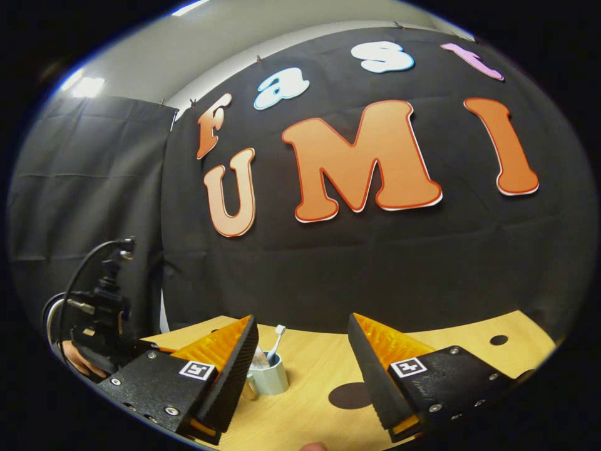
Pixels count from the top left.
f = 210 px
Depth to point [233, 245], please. I'd say 645 millimetres.
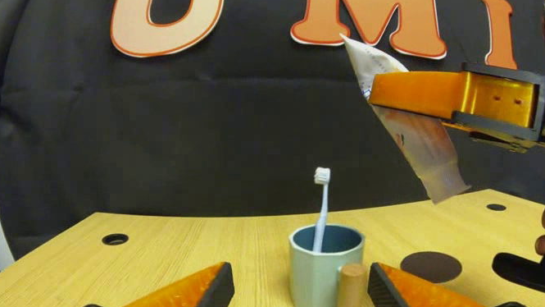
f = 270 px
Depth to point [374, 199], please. I'd say 585 millimetres.
